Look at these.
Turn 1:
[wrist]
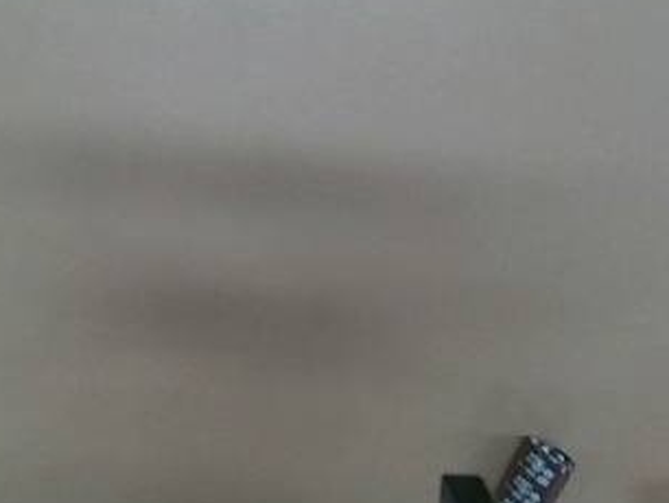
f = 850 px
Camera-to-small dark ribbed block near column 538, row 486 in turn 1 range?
52.0 cm
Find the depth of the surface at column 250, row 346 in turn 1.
50.9 cm
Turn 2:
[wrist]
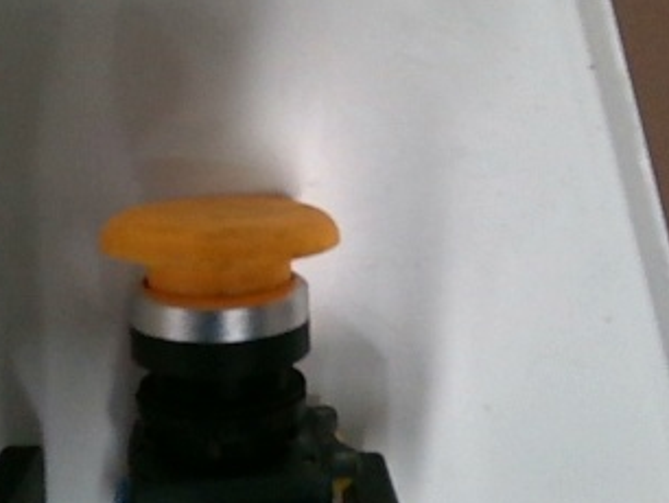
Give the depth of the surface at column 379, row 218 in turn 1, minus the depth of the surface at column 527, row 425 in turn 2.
32.2 cm
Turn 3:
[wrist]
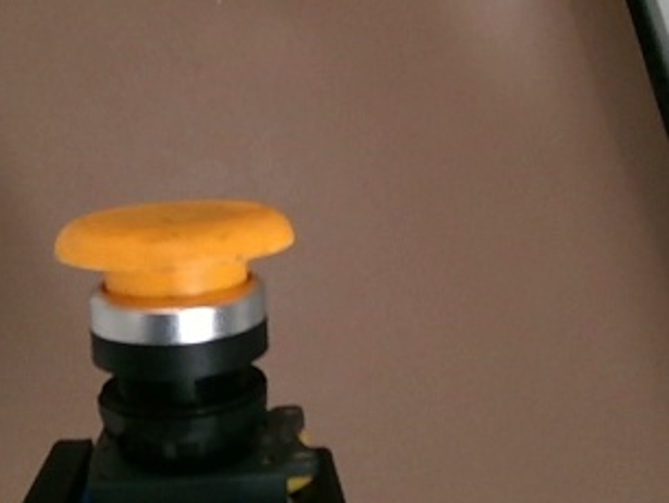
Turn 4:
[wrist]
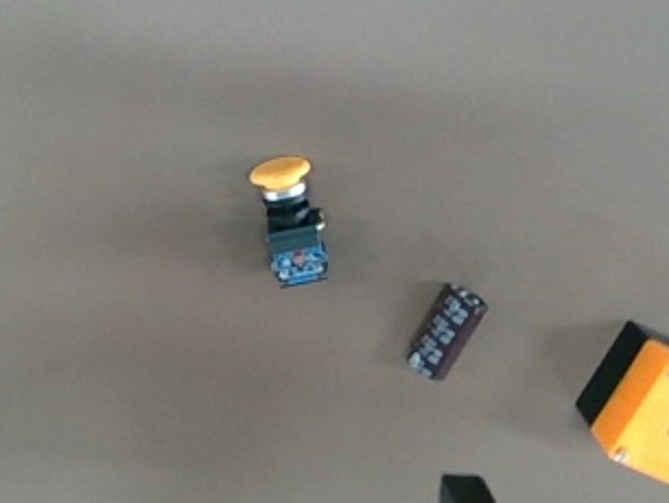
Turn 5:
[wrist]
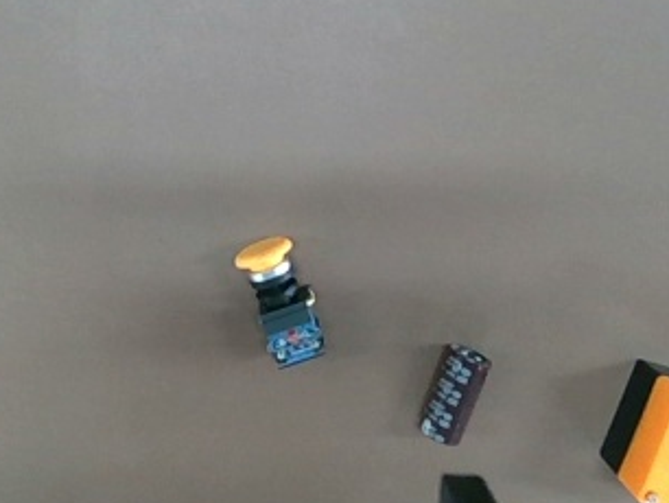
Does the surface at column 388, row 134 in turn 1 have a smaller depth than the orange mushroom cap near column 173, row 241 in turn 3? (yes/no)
No
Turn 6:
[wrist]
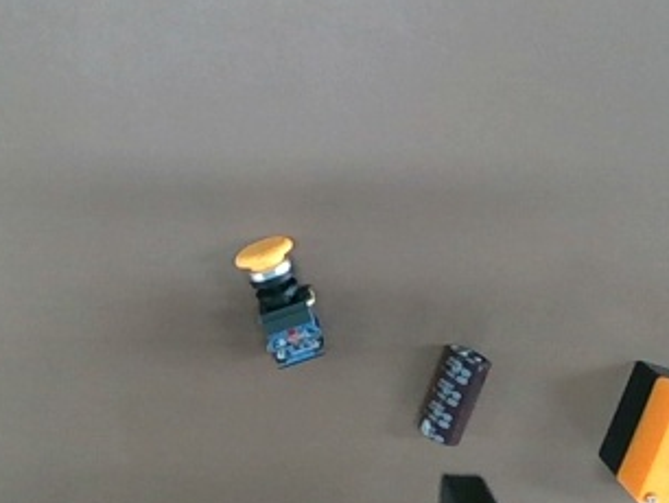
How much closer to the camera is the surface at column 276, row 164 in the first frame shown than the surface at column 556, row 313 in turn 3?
14.3 cm
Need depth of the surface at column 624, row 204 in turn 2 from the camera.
17.4 cm
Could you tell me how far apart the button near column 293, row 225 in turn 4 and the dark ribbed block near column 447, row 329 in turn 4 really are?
12.8 cm
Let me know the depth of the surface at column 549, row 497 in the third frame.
64.4 cm
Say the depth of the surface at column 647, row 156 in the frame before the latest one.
57.9 cm
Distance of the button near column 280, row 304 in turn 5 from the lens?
55.2 cm
